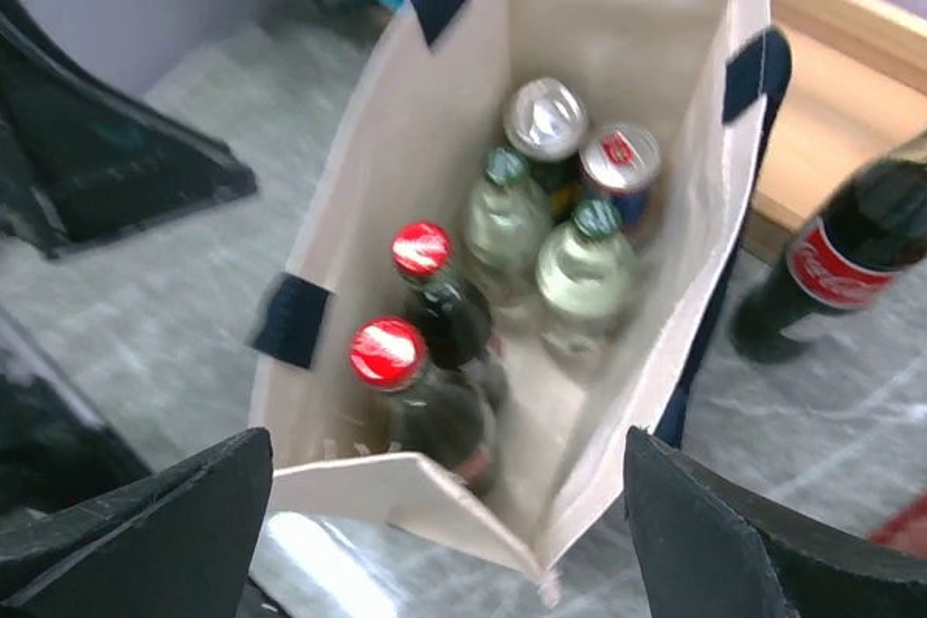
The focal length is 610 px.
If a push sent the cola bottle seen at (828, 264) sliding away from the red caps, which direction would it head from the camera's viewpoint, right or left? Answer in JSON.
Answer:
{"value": "right"}
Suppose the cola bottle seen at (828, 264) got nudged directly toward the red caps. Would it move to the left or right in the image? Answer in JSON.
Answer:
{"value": "left"}
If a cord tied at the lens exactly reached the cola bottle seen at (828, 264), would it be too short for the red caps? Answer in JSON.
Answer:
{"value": "no"}
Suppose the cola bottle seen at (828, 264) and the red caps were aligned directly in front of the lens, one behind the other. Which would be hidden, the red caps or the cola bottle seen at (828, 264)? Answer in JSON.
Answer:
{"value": "the cola bottle"}
